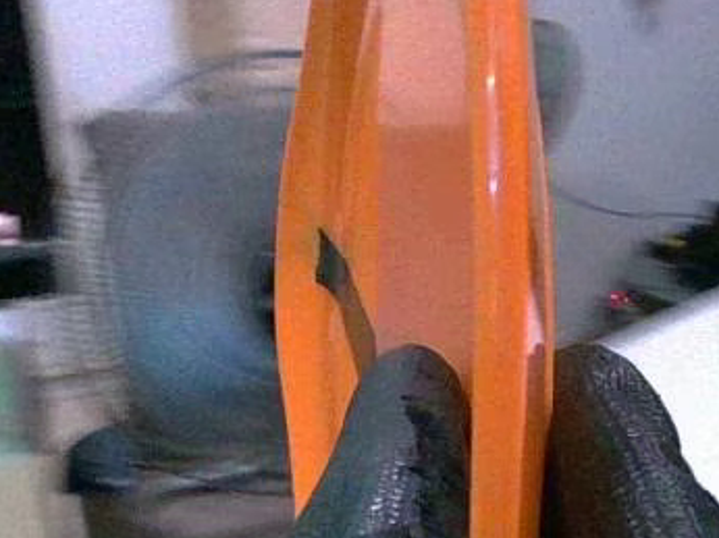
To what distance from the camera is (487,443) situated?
0.214 feet

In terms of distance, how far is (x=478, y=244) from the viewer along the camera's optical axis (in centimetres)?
6.7

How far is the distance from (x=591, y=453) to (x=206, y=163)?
2.688 feet

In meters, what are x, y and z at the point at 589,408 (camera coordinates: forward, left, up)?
(0.072, -0.020, -0.012)

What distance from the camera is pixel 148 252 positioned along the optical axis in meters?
0.854

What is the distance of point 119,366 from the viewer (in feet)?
2.885

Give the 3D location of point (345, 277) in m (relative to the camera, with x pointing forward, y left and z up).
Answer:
(0.179, 0.003, -0.002)

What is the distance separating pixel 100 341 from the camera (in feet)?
2.876

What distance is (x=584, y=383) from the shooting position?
7.5 centimetres

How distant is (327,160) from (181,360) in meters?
0.708

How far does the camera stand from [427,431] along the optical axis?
0.233ft

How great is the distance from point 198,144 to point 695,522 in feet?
2.734

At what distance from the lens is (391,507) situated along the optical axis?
2.48 inches

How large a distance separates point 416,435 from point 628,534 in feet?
0.063

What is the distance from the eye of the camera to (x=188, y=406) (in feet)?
2.934

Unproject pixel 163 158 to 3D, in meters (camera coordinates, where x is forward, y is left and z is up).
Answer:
(0.857, 0.193, 0.107)
